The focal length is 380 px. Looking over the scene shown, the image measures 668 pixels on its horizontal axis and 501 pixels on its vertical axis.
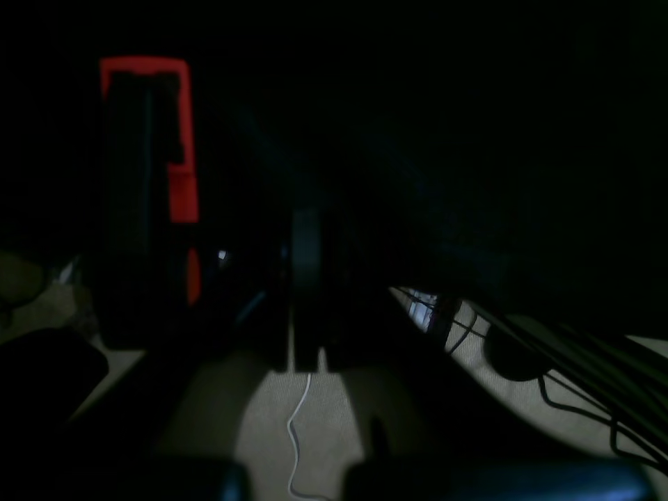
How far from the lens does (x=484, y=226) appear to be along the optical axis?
0.510ft

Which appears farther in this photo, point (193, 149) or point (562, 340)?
point (562, 340)

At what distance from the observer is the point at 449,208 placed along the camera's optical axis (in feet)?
0.498

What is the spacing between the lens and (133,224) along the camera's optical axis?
0.098 metres

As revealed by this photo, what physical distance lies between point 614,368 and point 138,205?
0.484 m

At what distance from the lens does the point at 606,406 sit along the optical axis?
42.3 cm

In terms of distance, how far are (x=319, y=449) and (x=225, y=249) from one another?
3.254 feet

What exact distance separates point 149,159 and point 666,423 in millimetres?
462

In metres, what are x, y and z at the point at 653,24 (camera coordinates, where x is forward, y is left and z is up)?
(0.147, -0.117, 0.083)

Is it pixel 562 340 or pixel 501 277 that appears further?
pixel 562 340

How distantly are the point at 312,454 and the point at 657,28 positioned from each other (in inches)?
41.58

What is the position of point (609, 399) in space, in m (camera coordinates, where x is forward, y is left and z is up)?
(0.417, -0.288, -0.156)

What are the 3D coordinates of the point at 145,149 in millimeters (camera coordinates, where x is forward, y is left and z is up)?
(102, 53, 29)

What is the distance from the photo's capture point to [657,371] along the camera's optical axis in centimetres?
38.1

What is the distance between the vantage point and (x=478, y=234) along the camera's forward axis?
0.156 m

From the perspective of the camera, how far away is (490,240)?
0.157 metres

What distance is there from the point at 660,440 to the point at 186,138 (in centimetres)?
46.8

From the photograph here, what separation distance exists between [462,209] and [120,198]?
0.396 feet

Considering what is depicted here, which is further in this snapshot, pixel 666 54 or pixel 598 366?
pixel 598 366

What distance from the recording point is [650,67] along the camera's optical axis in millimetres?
151

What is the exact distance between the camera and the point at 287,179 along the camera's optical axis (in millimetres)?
140
